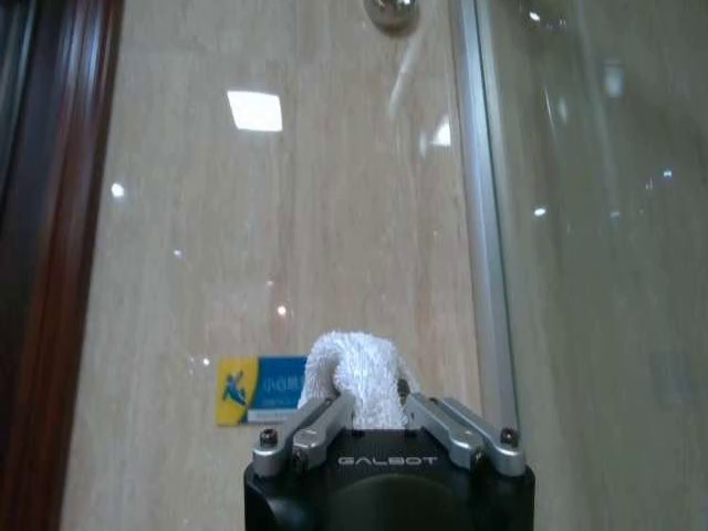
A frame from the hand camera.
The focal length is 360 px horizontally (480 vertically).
Operator: How far is it from the surface at (408, 49) over to the surface at (524, 406)? Measure in mm. Tell me briefly.
Robot: Roughly 419 mm.
Operator: Between the surface at (615, 322) and the surface at (114, 366), how far is it? Measure in mm. Tell me briefly.
Robot: Around 655 mm, point to point.
Operator: Find out if the surface at (114, 366) is farther than 200 mm from the camera
Return a boolean.
Robot: True
Operator: I'm wondering how far the surface at (158, 90) is from the surface at (246, 300). Measure in mm. Tell me briefly.
Robot: Somewhere around 250 mm.
Operator: For this image, determine the depth of the surface at (524, 406). Measure in mm. Tell me briefly.
Robot: Depth: 450 mm.
Operator: how far away is the surface at (451, 141) from the camera in this shot
Measure in mm. Tell me briefly.
Robot: Somewhere near 540 mm.
Operator: Estimate depth: the surface at (246, 300). Measure in mm. Tell me briefly.
Robot: Looks like 452 mm.
Operator: In this picture, how far from the camera is the surface at (158, 90)? Measure in mm. Tell me briefly.
Robot: Depth: 488 mm.
